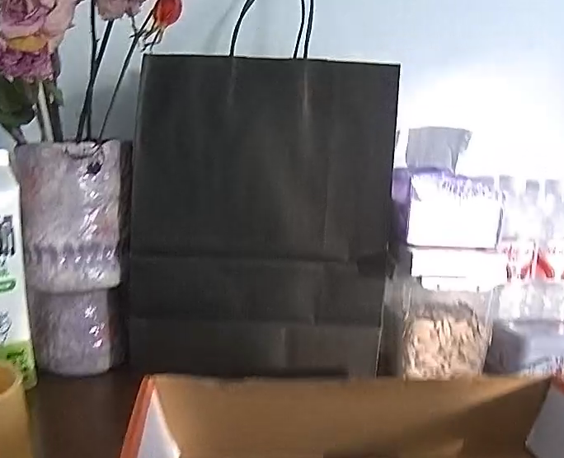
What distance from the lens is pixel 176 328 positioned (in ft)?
2.011

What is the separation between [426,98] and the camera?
2.314 ft

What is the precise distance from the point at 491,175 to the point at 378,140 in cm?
20.3

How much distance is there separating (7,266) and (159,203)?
16.0 centimetres

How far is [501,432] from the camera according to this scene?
46.8 centimetres

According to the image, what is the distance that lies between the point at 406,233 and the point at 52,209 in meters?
0.343

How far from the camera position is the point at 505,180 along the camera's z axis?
690mm

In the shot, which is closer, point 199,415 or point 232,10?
point 199,415

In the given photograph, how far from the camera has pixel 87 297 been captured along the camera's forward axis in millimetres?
610

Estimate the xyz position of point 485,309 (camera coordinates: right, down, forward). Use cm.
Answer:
(21.4, 8.1, 62.2)

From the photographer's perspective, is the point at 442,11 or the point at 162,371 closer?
the point at 162,371

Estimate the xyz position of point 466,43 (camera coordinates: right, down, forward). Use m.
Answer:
(0.214, -0.231, 0.698)

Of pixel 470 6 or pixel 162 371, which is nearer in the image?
pixel 162 371

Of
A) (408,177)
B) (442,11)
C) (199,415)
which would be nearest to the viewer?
(199,415)

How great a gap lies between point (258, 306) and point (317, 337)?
0.224ft

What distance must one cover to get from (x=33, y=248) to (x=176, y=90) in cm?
20.8

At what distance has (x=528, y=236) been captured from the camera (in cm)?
70.0

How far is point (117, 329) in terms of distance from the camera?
63.8cm

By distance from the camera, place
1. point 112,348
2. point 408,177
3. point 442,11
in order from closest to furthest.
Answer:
point 408,177 < point 112,348 < point 442,11

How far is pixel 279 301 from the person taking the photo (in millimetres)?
614

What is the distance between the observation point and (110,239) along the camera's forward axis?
60.5 cm

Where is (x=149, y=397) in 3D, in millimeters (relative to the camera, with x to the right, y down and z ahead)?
(-93, 114, 410)

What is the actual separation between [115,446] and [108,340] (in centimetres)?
17.8
